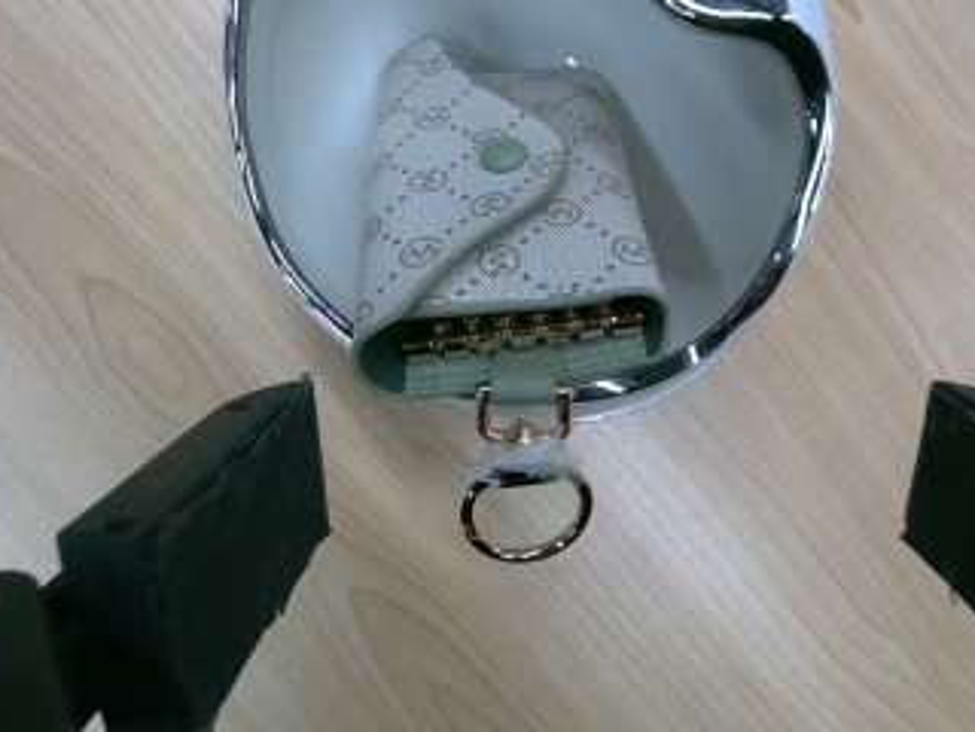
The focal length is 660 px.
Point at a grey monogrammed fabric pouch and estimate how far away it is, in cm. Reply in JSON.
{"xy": [510, 282], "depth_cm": 12.9}
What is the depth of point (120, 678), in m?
0.061
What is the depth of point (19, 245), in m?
0.199
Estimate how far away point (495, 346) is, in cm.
13.7
